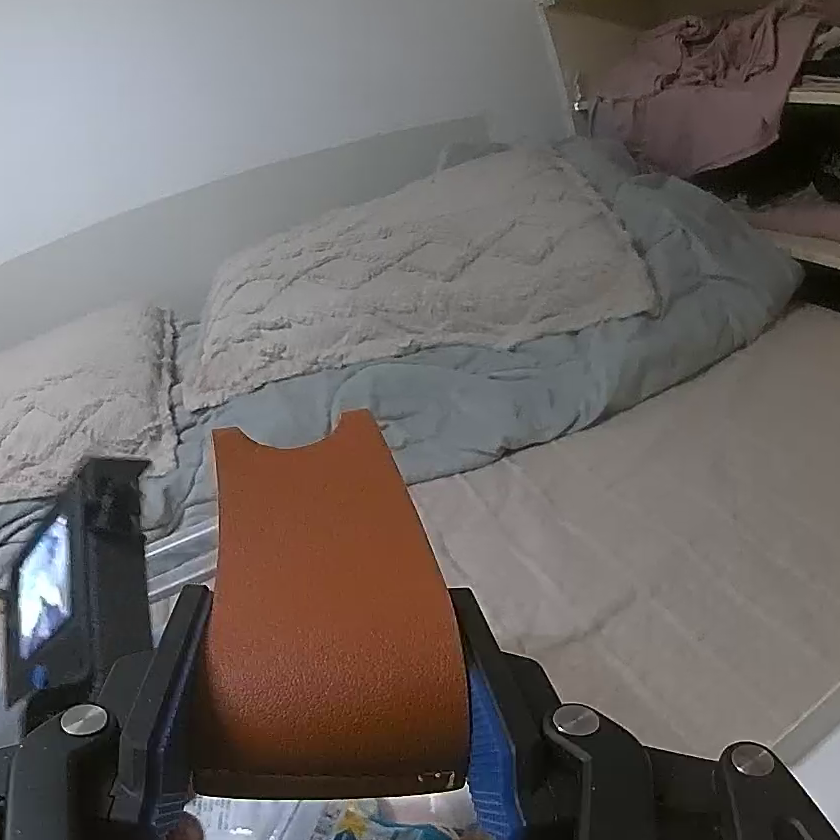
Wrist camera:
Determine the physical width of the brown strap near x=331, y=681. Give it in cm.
4.1
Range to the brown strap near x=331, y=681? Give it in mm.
90
